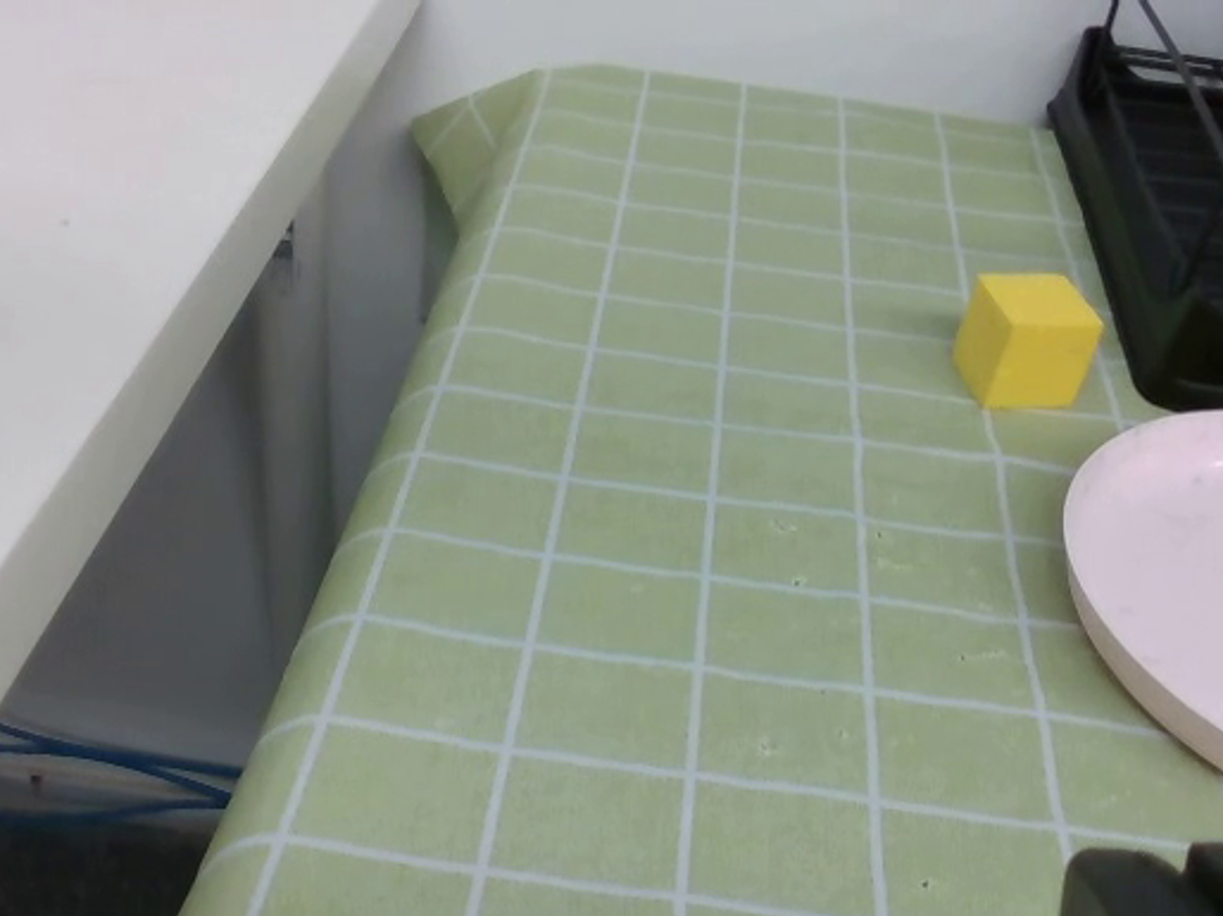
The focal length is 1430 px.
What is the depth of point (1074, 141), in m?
0.730
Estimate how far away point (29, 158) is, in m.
0.537
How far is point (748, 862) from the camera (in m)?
0.363
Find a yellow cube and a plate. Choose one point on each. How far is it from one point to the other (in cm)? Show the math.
Yellow cube: pixel (1031, 331), depth ~ 52.3 cm
Plate: pixel (1221, 529), depth ~ 49.0 cm
Gap across the image ~ 9.1 cm
Depth gap = 52.3 - 49.0 = 3.3 cm
Straight-line distance = sqrt(gap across the image**2 + depth gap**2) = sqrt(9.1**2 + 3.3**2) = 9.7 cm
